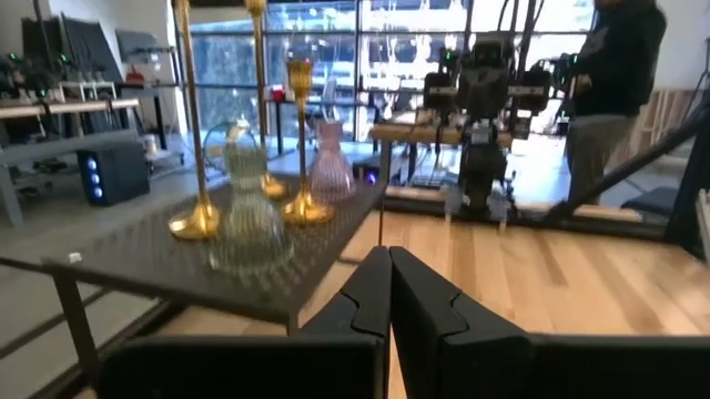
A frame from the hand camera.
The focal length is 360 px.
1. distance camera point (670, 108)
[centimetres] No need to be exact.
408 cm
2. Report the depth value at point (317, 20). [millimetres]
4595 mm
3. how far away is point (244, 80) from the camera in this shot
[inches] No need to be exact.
201 in
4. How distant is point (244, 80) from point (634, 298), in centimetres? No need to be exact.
535 cm
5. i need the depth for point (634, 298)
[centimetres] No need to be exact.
52 cm
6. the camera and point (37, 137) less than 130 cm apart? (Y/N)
N
